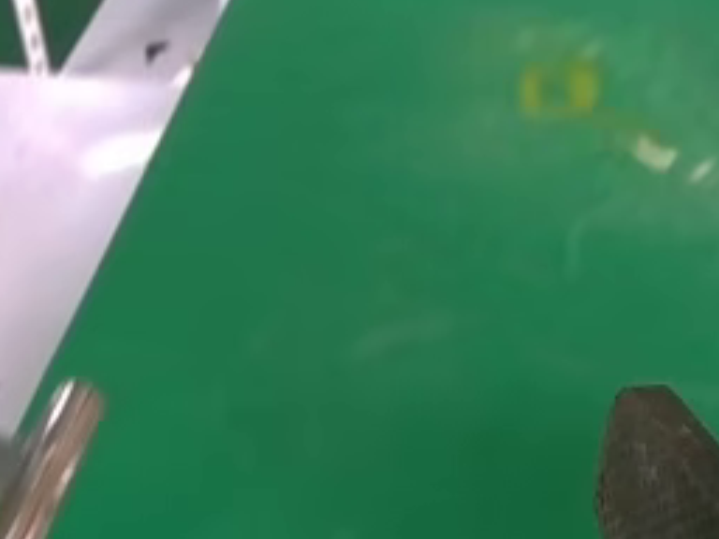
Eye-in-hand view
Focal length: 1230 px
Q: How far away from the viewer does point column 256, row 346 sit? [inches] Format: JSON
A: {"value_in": 16.7}
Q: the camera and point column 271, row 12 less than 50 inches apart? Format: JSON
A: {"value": true}
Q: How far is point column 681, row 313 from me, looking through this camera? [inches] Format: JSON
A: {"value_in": 17.5}
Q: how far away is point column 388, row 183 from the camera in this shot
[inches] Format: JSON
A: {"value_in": 19.4}
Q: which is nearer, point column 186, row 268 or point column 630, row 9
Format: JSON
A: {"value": "point column 186, row 268"}
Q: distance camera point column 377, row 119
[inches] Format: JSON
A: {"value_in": 20.7}
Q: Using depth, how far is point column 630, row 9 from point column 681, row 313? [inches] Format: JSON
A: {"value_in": 7.7}
